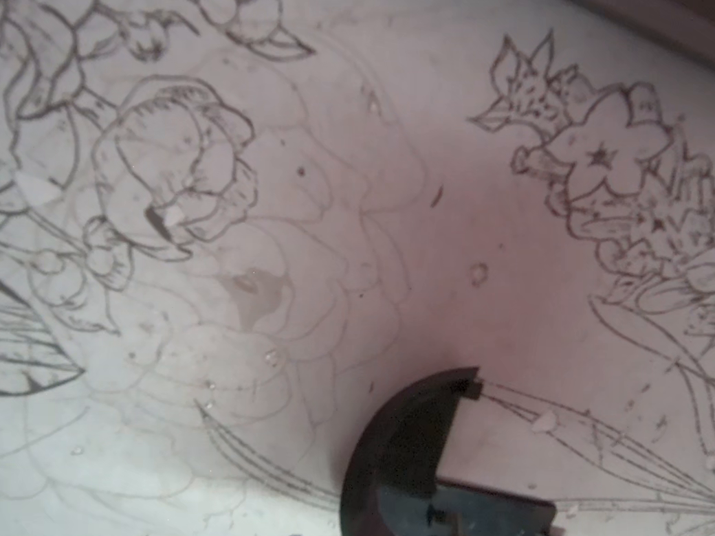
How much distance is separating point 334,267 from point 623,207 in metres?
0.058

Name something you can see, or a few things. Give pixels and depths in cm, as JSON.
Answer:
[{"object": "black half-round lid", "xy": [403, 460], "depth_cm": 10.2}]

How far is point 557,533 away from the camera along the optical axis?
0.108 m

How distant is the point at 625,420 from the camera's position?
10.1 centimetres

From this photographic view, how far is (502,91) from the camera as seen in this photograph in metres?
0.085

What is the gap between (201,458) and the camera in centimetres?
10.5

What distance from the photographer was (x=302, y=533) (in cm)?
10.9

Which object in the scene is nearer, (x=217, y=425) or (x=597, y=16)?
(x=597, y=16)

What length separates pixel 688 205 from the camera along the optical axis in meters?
0.090

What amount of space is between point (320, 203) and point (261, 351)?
0.032 meters

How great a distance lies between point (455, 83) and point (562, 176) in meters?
0.026

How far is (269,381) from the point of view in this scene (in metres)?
0.100

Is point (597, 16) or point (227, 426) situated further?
point (227, 426)

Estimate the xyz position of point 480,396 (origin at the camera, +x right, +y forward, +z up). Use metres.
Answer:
(0.027, 0.100, -0.027)

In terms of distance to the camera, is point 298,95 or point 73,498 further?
point 73,498

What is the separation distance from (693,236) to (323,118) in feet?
0.250

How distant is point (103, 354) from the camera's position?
99mm

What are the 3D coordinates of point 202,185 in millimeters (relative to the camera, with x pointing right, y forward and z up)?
(-29, 90, 14)
